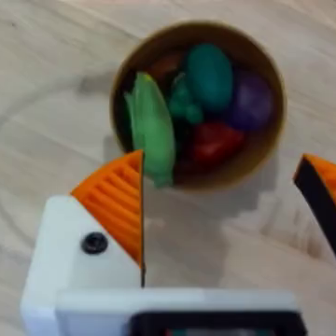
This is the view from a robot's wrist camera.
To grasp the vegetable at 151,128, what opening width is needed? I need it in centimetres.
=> 3.7
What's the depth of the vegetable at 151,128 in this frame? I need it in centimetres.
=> 28.3
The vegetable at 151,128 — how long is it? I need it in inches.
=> 4.1
